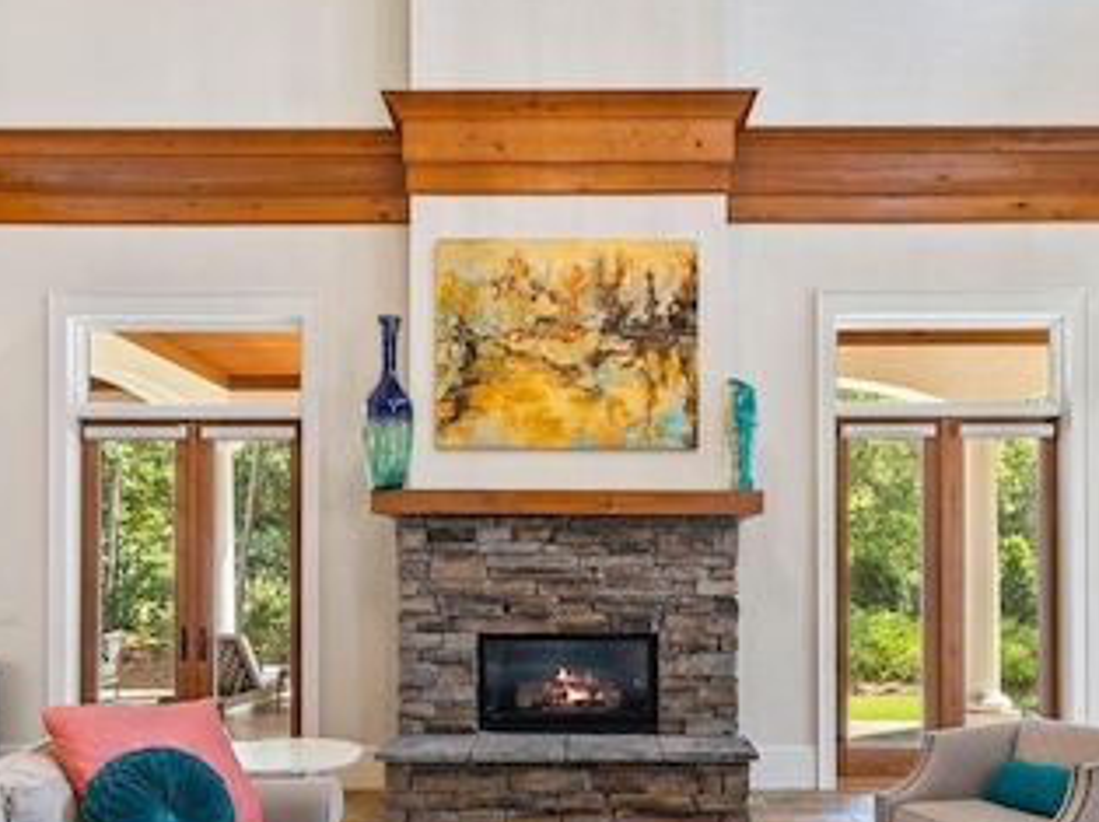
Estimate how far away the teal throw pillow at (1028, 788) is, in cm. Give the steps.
Opposite edges: (991, 776), (1070, 795)
Actual size: about 28.8 cm
Size in pixels = sqrt((1070 - 991)^2 + (795 - 776)^2) = 81 px
Focal length: about 1090 px
Depth = focal length * actual size / size in pixels = 1090 * 28.8 / 81 = 387.6 cm
